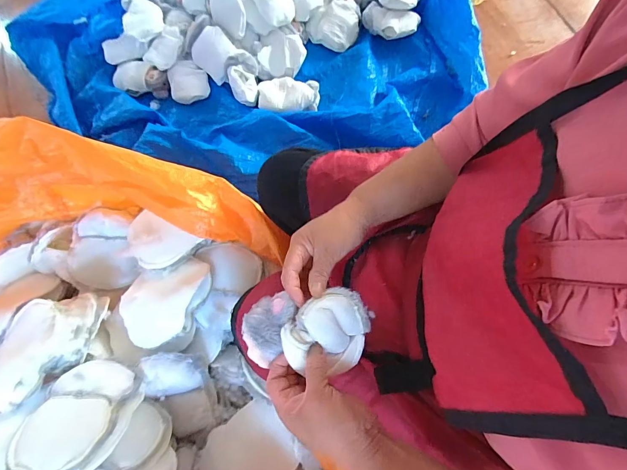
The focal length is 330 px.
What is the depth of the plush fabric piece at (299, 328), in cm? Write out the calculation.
Edge pixels: (241, 330), (370, 330)
True size ≈ 14.3 cm
Size in pixels = 370 − 241 = 129 px
Distance = focal length × true size ÷ size in pixels = 330 × 14.3 ÷ 129 = 36.6 cm
